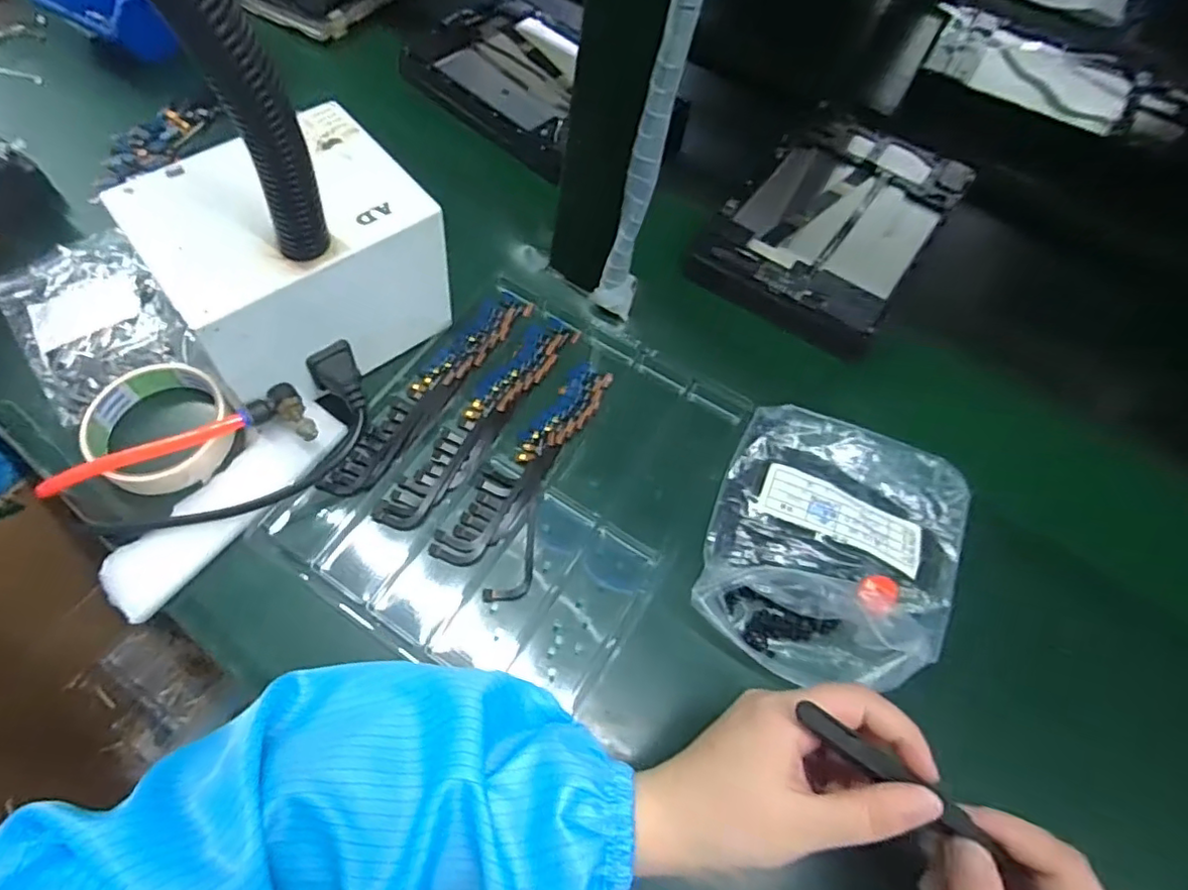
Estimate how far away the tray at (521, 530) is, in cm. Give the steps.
Edges: (611, 343), (391, 656)
Physical size ≈ 24.8 cm
Apparent size = √((611 − 391)² + (656 − 343)²) = 383 px
Focal length ≈ 600 px
Distance from the camera = focal length × physical size ÷ apparent size = 600 × 24.8 ÷ 383 = 38.9 cm
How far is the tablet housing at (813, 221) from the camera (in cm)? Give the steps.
Edges: (888, 134), (768, 319)
Physical size ≈ 17.9 cm
Apparent size = √((888 − 768)² + (319 − 134)²) = 221 px
Distance from the camera = focal length × physical size ÷ apparent size = 600 × 17.9 ÷ 221 = 48.6 cm
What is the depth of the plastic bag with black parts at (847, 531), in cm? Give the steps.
Edges: (872, 430), (794, 686)
Physical size ≈ 16.1 cm
Apparent size = √((872 − 794)² + (686 − 430)²) = 268 px
Distance from the camera = focal length × physical size ÷ apparent size = 600 × 16.1 ÷ 268 = 36.0 cm
